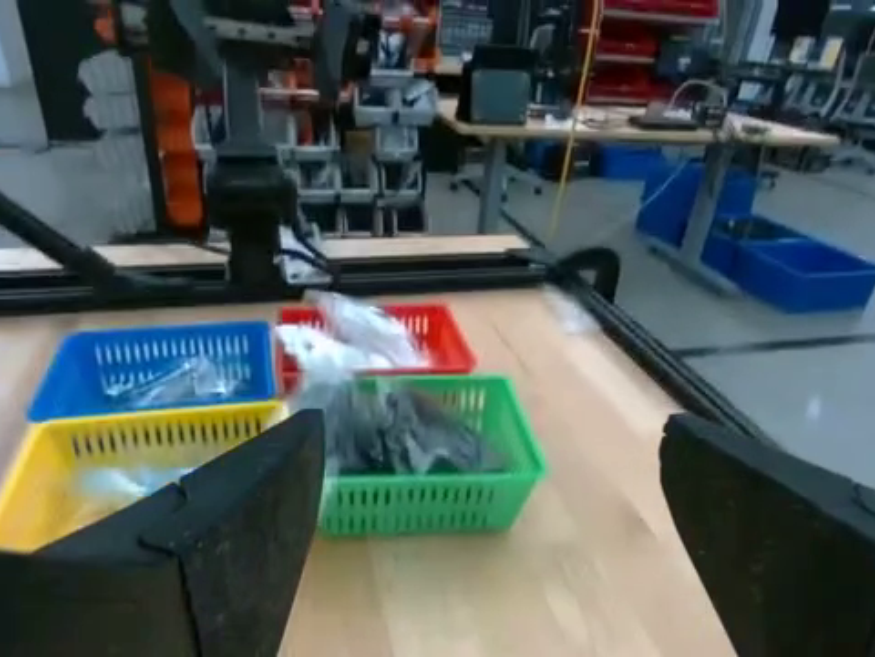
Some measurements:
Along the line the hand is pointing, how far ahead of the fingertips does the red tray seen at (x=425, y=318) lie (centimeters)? Approximately 41.7 centimeters.
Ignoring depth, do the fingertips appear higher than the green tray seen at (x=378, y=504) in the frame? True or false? True.
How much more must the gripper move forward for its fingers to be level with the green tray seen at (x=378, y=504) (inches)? It's 7.7 inches.
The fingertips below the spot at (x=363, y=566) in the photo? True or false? False.
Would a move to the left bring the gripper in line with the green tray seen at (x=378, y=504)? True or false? true
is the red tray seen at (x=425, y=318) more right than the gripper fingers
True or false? false
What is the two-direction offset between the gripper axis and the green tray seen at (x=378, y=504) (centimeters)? Move 4.3 centimeters left and 16.4 centimeters down.
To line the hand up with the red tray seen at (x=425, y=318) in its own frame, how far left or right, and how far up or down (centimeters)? You'd move 1.7 centimeters left and 12.3 centimeters down.
